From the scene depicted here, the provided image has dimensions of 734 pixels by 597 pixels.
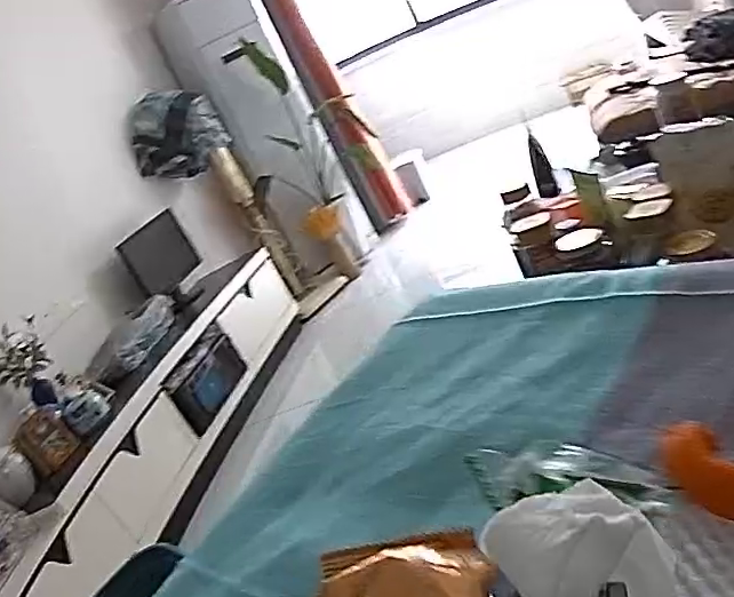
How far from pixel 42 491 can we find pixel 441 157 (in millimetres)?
3602

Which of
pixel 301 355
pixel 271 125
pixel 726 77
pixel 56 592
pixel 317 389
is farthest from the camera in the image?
pixel 271 125

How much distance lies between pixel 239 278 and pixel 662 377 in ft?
8.65

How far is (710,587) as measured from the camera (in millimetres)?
188

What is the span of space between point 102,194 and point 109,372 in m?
0.82

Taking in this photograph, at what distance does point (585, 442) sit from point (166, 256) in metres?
2.78

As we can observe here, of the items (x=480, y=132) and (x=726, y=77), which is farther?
(x=480, y=132)

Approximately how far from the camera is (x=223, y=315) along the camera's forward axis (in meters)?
2.66

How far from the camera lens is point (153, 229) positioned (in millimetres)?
2885

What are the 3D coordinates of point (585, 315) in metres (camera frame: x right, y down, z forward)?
(0.123, 0.008, 0.384)

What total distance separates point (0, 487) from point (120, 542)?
15.53 inches

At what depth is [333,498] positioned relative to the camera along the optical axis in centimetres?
35.9

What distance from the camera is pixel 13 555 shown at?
1621 mm

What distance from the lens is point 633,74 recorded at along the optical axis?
9.242ft

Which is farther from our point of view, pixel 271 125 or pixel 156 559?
pixel 271 125

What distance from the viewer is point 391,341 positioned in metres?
0.49

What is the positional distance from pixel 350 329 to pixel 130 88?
1619 mm

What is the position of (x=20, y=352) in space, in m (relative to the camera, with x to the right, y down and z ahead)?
(-1.136, 0.113, 2.076)

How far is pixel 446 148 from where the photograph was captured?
4802 mm

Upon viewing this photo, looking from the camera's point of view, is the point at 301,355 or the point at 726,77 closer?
the point at 726,77

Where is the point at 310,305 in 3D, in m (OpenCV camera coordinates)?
(-0.259, 0.029, 3.217)

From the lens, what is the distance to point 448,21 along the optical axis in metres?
4.55

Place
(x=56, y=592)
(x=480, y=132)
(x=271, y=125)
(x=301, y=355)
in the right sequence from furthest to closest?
(x=480, y=132), (x=271, y=125), (x=301, y=355), (x=56, y=592)
